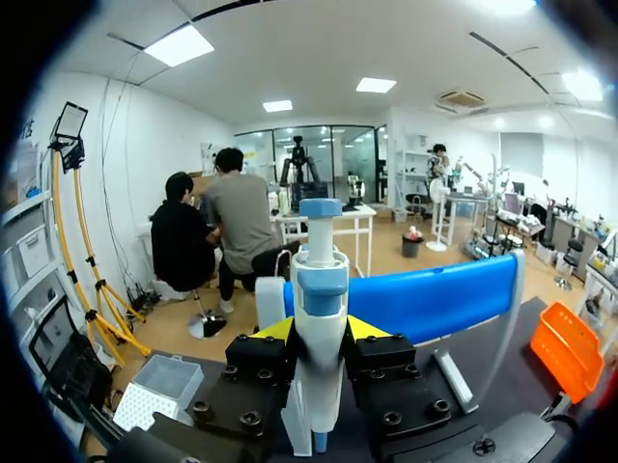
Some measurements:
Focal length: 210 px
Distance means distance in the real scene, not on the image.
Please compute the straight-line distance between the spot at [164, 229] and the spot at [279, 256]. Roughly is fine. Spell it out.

three feet

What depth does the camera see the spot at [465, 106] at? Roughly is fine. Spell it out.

nine feet

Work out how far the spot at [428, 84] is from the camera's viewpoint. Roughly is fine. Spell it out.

seven feet

